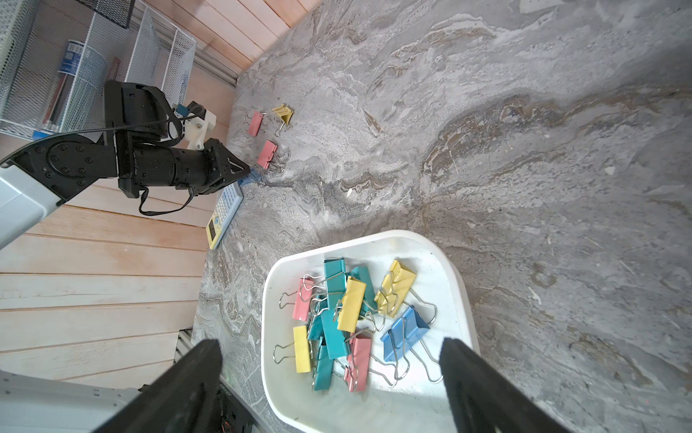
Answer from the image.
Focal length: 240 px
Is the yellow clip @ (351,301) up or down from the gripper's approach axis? Move down.
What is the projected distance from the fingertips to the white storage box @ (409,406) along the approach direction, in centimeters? 7.2 centimeters ahead.
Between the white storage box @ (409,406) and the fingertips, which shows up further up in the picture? The fingertips are further up in the picture.
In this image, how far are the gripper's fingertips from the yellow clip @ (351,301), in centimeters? About 17.2 centimeters from the yellow clip @ (351,301).
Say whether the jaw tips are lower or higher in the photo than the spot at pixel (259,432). The jaw tips are higher in the photo.
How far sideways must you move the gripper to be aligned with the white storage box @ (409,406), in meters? Just about 0.075 meters to the right.
